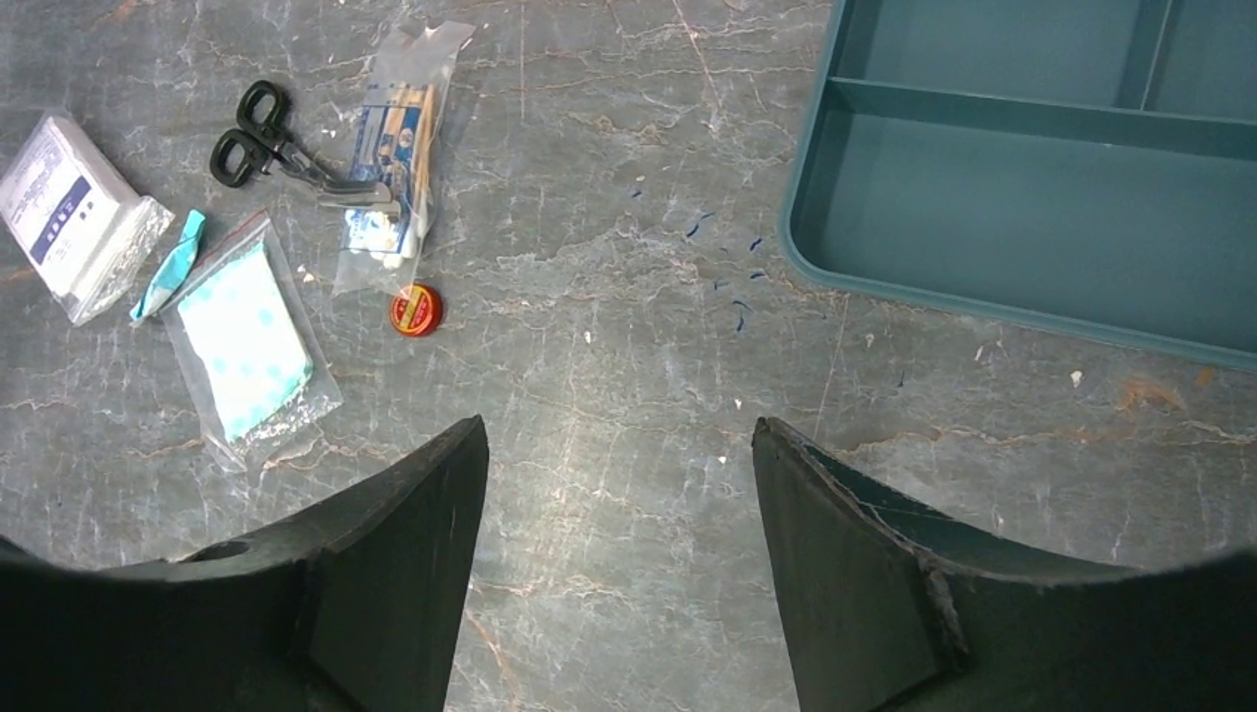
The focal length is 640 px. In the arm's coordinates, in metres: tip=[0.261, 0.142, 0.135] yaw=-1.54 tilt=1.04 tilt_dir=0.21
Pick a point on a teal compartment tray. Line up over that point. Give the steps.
Teal compartment tray: at (1023, 189)
Spot straight below the gripper: (708, 433)
Offset right in the image ~ 0.123 m
Offset up in the image ~ 0.092 m
Image right, in the arm's axes = (cos(yaw), sin(yaw)) = (cos(-1.54), sin(-1.54)) = (0.031, -1.000)
Image up, in the arm's axes = (-sin(yaw), cos(yaw)) = (1.000, 0.031)
Move = offset right * image right + offset up * image up = 0.123 * (0.031, -1.000) + 0.092 * (1.000, 0.031) = (0.096, -0.120) m
Goal = tip + move = (0.261, 0.142) + (0.096, -0.120) = (0.357, 0.022) m
Distance to move = sqrt(0.096**2 + (-0.120)**2) = 0.154 m
Lined up to begin with (within 0.02 m)? 0.154 >= 0.02, so no
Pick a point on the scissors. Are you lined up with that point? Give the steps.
Scissors: at (264, 140)
Spot straight below the gripper: (708, 433)
Offset right in the image ~ -0.237 m
Offset up in the image ~ 0.158 m
Image right, in the arm's axes = (cos(yaw), sin(yaw)) = (cos(-1.54), sin(-1.54)) = (0.031, -1.000)
Image up, in the arm's axes = (-sin(yaw), cos(yaw)) = (1.000, 0.031)
Move = offset right * image right + offset up * image up = -0.237 * (0.031, -1.000) + 0.158 * (1.000, 0.031) = (0.151, 0.242) m
Goal = tip + move = (0.261, 0.142) + (0.151, 0.242) = (0.412, 0.384) m
Distance to move = sqrt(0.151**2 + 0.242**2) = 0.285 m
Lined up (within 0.02 m)? 0.285 >= 0.02, so no
